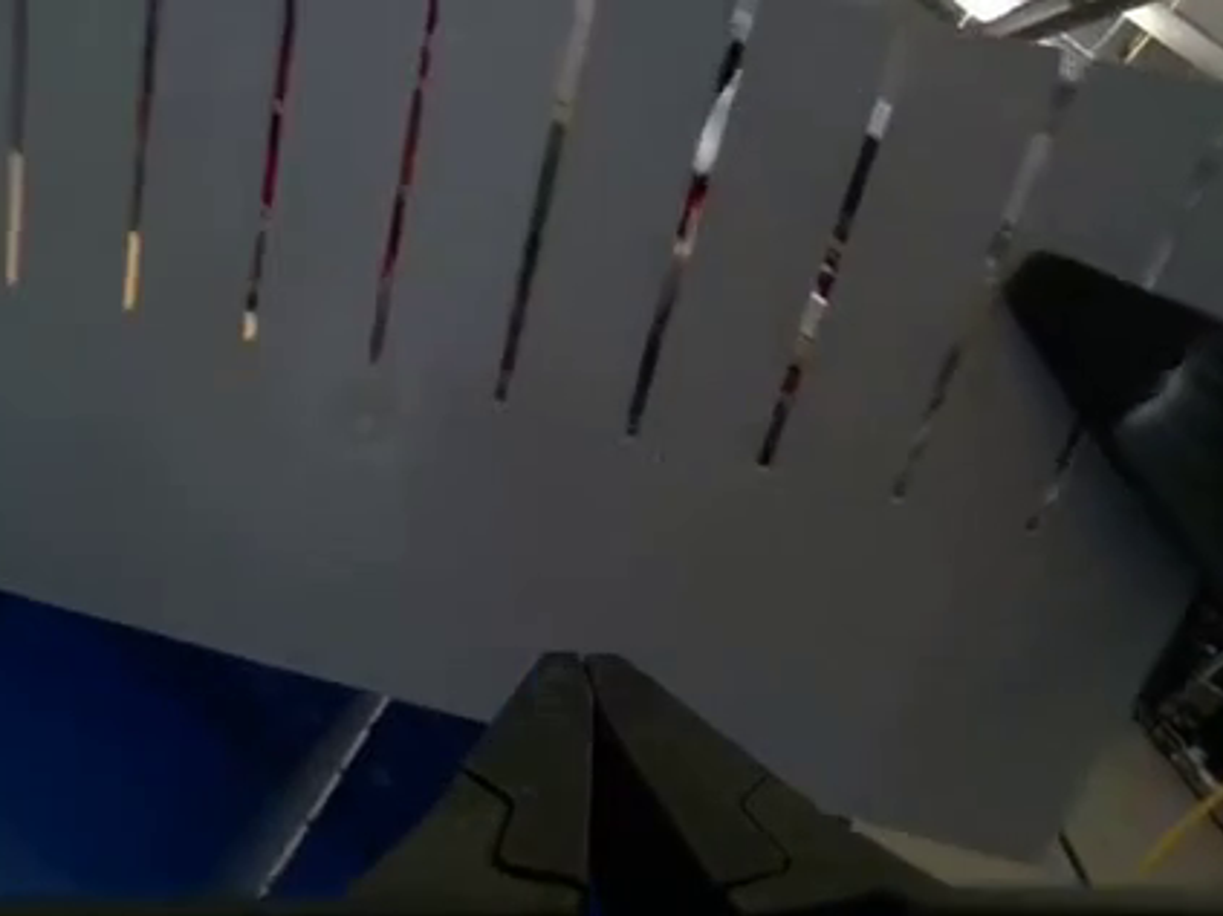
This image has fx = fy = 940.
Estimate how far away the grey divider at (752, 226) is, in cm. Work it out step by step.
Physical span: about 2.9 cm
Edges: (707, 213), (826, 248)
Apparent span = sqrt((826 - 707)^2 + (248 - 213)^2) = 124 px
Depth = focal length * physical span / apparent span = 940 * 2.9 / 124 = 22.0 cm
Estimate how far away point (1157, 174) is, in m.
0.206
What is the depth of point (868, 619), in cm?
24.2
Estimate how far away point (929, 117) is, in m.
0.205
